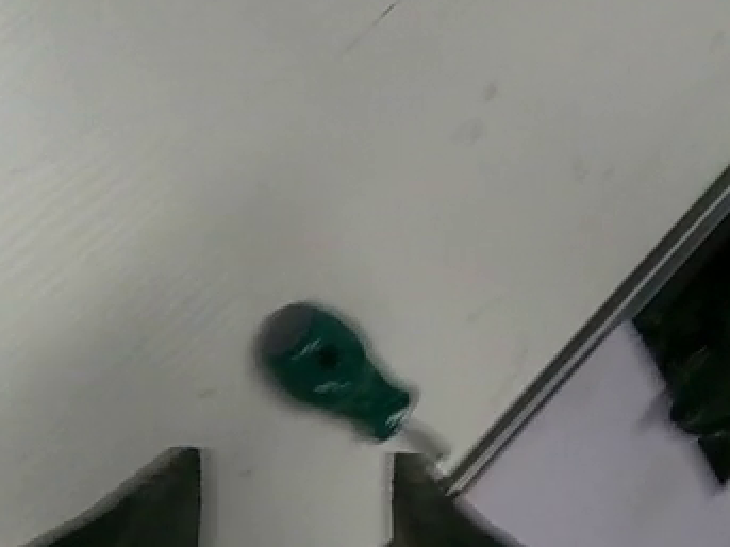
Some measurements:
Input: Distance from camera: which is greater, the spot at pixel (596, 439) or the spot at pixel (5, 35)?
Options: the spot at pixel (596, 439) | the spot at pixel (5, 35)
Output: the spot at pixel (596, 439)
Input: Distance from camera: which is greater, the spot at pixel (611, 122) or the spot at pixel (239, 205)?
Options: the spot at pixel (611, 122) | the spot at pixel (239, 205)
Output: the spot at pixel (611, 122)
Input: What is the distance between the camera and the spot at pixel (490, 207)?
Options: 0.339 m | 0.583 m
Output: 0.339 m
Input: The spot at pixel (611, 122) and the spot at pixel (371, 141): distance?
Options: 0.115 m | 0.058 m | 0.030 m
Output: 0.115 m
Input: Estimate the camera's range to the spot at pixel (537, 250).
Options: 0.352 m | 0.241 m
Output: 0.352 m
Input: Tell me the distance from the viewpoint to the spot at pixel (371, 141).
Options: 0.311 m | 0.625 m
Output: 0.311 m
